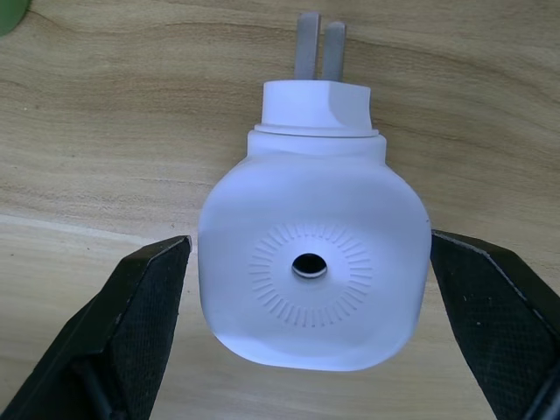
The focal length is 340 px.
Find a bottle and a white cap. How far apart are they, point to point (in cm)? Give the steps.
Bottle: at (313, 234), depth ≈ 7.9 cm
White cap: at (318, 108), depth ≈ 8.0 cm
Gap across the image ≈ 2.9 cm
Depth gap = 8.0 - 7.9 = 0.1 cm
Total distance = sqrt(gap across the image^2 + depth gap^2) = sqrt(2.9^2 + 0.1^2) = 2.9 cm
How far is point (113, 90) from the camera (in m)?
0.11
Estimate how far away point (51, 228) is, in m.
0.13
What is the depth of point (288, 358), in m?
0.09
